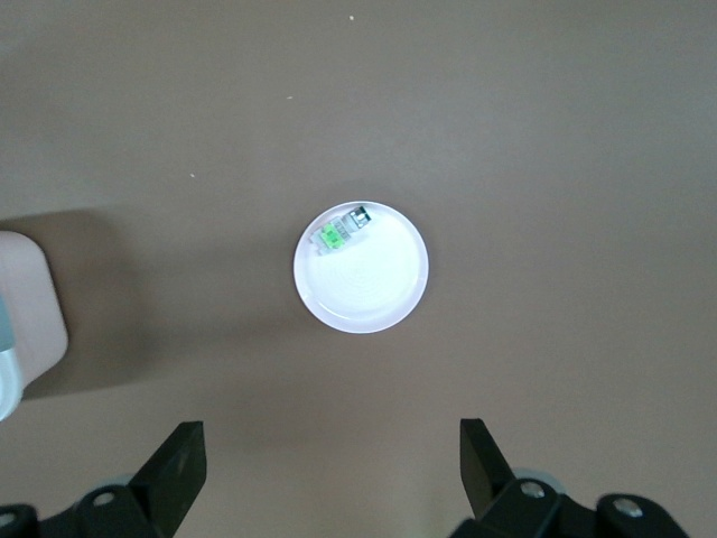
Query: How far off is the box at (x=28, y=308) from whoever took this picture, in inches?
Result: 20.8
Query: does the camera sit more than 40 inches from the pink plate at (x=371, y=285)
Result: no
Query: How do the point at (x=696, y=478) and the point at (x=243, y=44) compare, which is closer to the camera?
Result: point at (x=243, y=44)
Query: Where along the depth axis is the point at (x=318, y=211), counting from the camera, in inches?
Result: 23.6
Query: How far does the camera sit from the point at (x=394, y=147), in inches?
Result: 23.1
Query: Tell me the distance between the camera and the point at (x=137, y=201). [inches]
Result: 23.2
